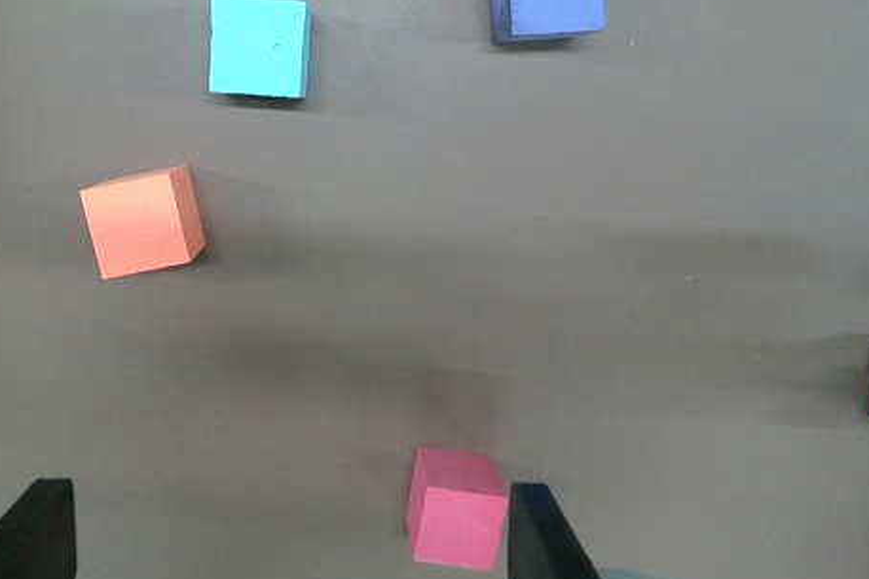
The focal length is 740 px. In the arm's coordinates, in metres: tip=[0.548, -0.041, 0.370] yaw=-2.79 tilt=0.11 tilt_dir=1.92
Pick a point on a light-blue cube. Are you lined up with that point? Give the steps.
Light-blue cube: at (257, 46)
Spot straight below the gripper: (327, 203)
Offset right in the picture ≈ -0.040 m
Offset up in the picture ≈ 0.109 m
Picture right, in the arm's axes = (cos(yaw), sin(yaw)) = (cos(-2.79), sin(-2.79)) = (-0.939, -0.344)
Picture up, in the arm's axes = (-sin(yaw), cos(yaw)) = (0.344, -0.939)
Move = offset right × picture right + offset up × picture up = -0.040 × (-0.939, -0.344) + 0.109 × (0.344, -0.939) = (0.075, -0.089) m
Goal = tip + move = (0.548, -0.041) + (0.075, -0.089) = (0.623, -0.130) m
Length of the move = √(0.075² + (-0.089)²) = 0.116 m
Lined up (within 0.02 m)? 0.116 ≥ 0.02, so no
